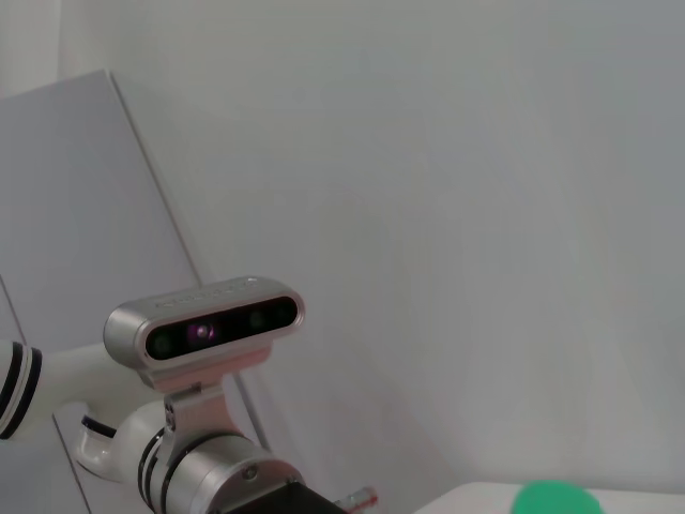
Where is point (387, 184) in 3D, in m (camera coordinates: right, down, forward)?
(0.054, -0.103, 0.906)

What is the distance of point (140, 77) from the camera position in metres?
1.626

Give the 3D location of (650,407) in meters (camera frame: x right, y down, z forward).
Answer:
(0.302, 0.150, 0.657)

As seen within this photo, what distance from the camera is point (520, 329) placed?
30.71 inches

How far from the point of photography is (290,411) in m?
1.499

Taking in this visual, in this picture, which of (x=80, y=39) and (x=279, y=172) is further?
(x=80, y=39)

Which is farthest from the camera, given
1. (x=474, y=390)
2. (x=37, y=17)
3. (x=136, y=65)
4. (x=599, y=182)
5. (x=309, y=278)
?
(x=37, y=17)

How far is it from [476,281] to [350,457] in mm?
644

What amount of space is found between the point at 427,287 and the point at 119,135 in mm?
1196

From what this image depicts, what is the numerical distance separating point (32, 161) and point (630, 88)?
4.950 ft

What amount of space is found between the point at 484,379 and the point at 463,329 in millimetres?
72

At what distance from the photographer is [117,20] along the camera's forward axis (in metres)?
1.658

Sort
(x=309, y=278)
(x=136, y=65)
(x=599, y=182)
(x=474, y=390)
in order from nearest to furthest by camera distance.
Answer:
(x=599, y=182), (x=474, y=390), (x=309, y=278), (x=136, y=65)

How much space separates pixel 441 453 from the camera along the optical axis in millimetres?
1025

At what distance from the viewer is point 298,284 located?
4.133ft

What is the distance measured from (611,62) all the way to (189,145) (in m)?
1.093

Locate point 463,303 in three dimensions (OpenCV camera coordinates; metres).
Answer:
(0.151, 0.060, 0.856)

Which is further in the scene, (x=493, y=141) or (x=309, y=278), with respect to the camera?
(x=309, y=278)

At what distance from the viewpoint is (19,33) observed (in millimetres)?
2460

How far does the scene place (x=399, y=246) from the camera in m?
0.935

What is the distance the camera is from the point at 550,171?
2.181 ft

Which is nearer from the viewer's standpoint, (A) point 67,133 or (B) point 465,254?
(B) point 465,254

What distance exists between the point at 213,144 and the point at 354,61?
1.922 ft
